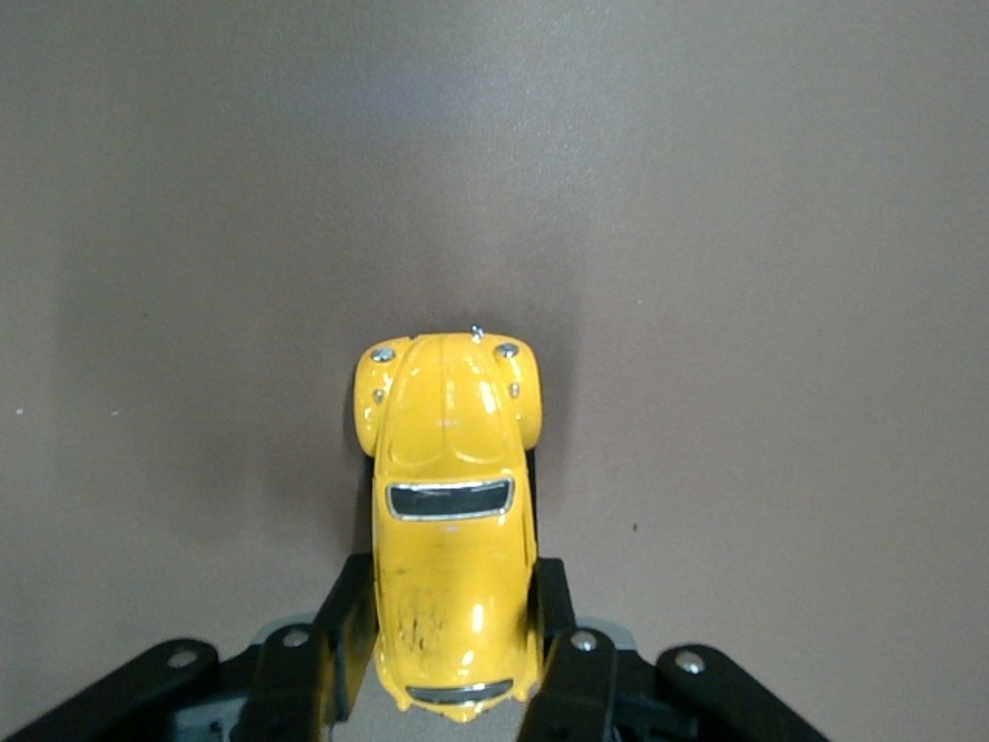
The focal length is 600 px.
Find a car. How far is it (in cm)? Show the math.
Position in the image: (448, 405)
Endpoints: (373, 524), (533, 524)
Span in pixels = 533 - 373 = 160 px
Physical span: about 3.9 cm
Distance from the camera = focal length * physical span / span in pixels = 600 * 3.9 / 160 = 14.6 cm
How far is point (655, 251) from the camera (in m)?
0.18
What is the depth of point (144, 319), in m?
0.16
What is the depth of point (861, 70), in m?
0.18
